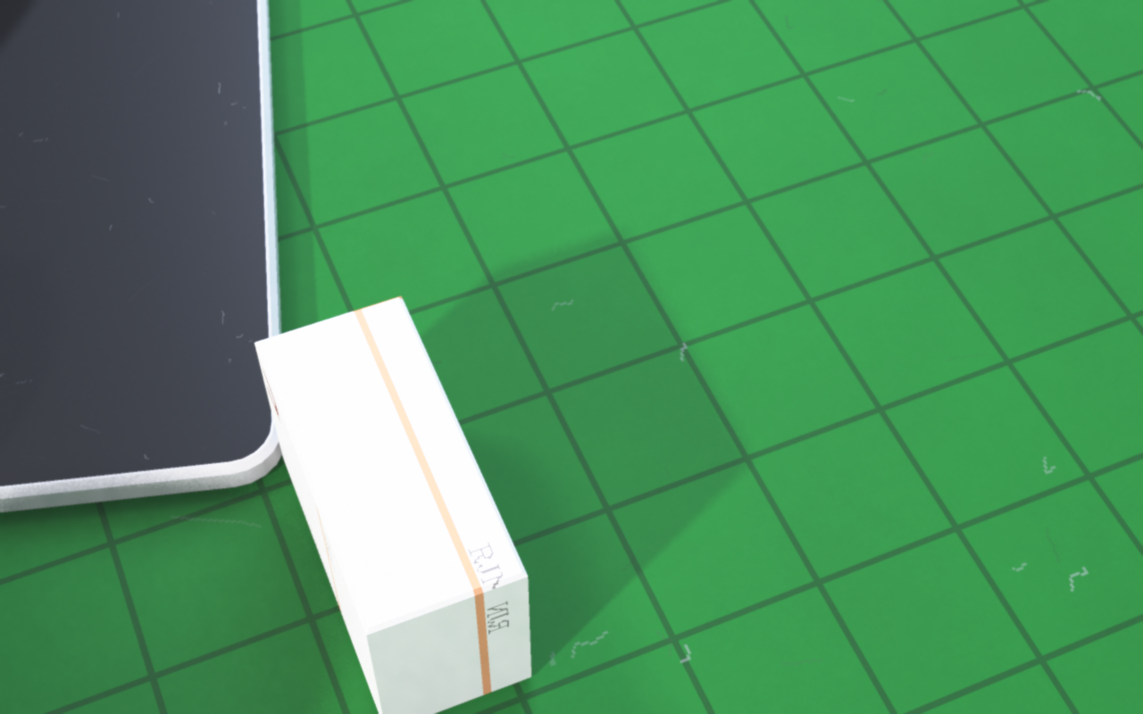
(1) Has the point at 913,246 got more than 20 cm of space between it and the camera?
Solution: Yes.
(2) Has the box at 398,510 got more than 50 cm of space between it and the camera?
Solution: No.
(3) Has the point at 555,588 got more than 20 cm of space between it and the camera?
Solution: Yes.
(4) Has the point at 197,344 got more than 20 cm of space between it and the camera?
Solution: Yes.
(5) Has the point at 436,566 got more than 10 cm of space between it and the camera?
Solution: Yes.
